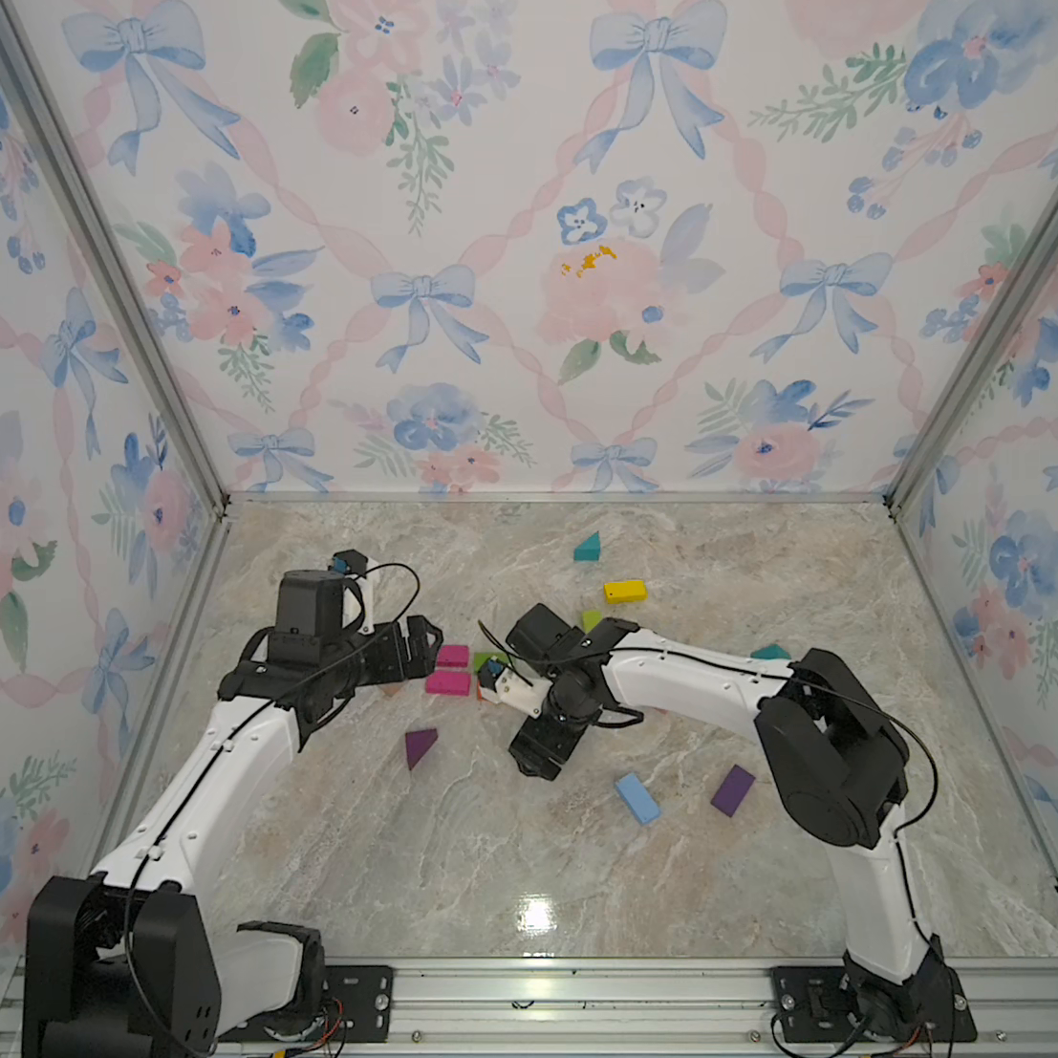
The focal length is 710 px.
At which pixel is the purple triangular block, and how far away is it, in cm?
(417, 742), 94.2 cm
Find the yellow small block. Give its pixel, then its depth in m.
(616, 593), 1.098 m
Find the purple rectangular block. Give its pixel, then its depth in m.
(731, 793), 0.904 m
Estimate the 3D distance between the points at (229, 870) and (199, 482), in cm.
65.0
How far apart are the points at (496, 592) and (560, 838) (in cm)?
38.8
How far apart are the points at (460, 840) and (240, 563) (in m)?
0.576
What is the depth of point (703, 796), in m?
0.907
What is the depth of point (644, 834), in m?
0.877
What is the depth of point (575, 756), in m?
0.939
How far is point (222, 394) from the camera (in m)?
1.108
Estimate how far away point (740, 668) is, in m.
0.595
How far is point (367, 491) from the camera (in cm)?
126.5
